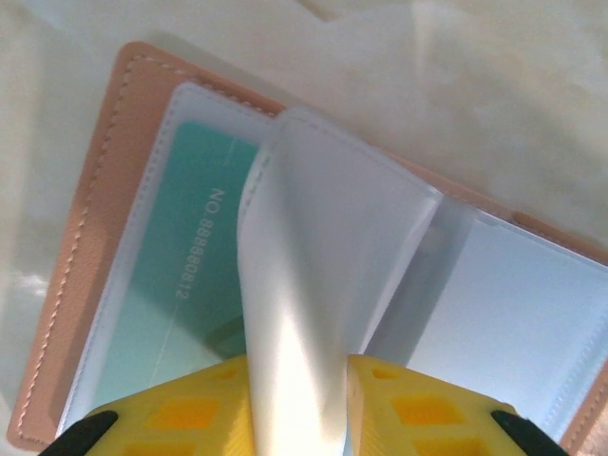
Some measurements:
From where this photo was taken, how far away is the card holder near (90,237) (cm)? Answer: It's 9.0 cm away.
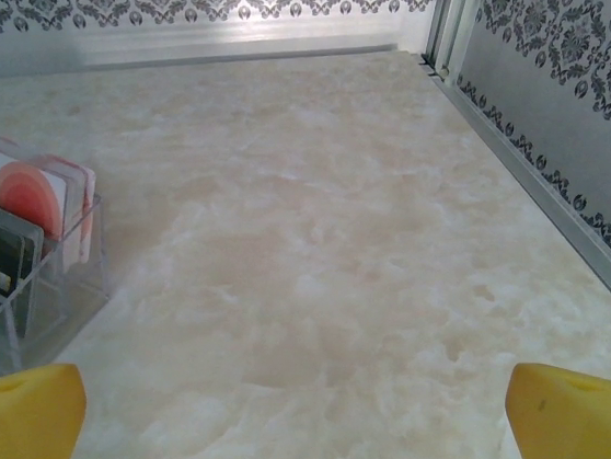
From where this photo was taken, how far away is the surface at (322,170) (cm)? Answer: It's 35.1 cm away.
